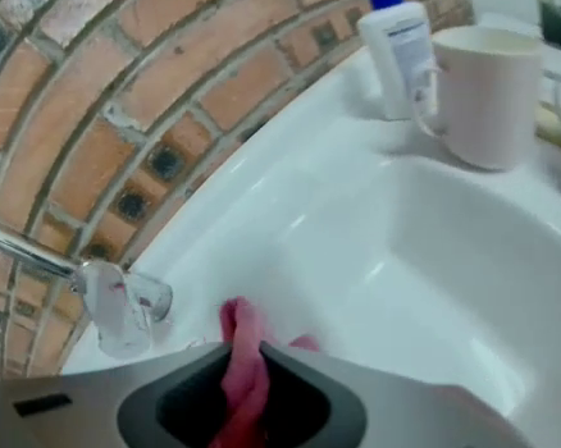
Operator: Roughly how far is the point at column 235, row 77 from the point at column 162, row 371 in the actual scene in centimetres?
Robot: 25.7
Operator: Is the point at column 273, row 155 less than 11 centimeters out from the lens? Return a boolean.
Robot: False
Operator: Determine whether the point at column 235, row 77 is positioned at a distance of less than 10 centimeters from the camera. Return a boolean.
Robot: False
